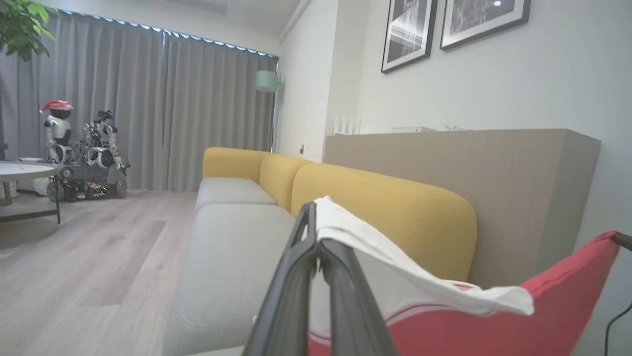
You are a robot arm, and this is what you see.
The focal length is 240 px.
pixel of the framed pictures = 410,29
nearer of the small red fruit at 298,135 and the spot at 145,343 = not in view
